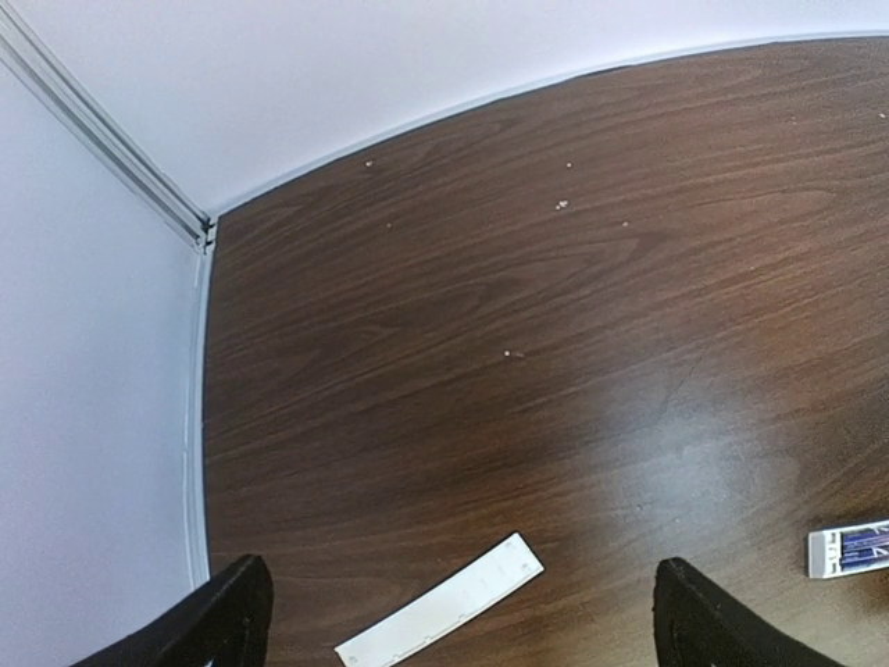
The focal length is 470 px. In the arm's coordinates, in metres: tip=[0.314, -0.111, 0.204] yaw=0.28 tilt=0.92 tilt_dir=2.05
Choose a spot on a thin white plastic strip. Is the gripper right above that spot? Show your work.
Thin white plastic strip: at (507, 566)
Where the gripper would land: (543, 574)
Error right in the image ≈ -0.022 m
Error up in the image ≈ 0.006 m
Image right, in the arm's axes = (cos(yaw), sin(yaw)) = (cos(0.28), sin(0.28)) = (0.961, 0.276)
Image up, in the arm's axes = (-sin(yaw), cos(yaw)) = (-0.276, 0.961)
Move = error right * image right + error up * image up = -0.022 * (0.961, 0.276) + 0.006 * (-0.276, 0.961) = (-0.023, 0.000) m
Target = tip + move = (0.314, -0.111) + (-0.023, 0.000) = (0.291, -0.111) m
Distance to move = sqrt((-0.023)^2 + 0.000^2) = 0.023 m
Lined up (within 0.02 m)? 0.023 >= 0.02, so no
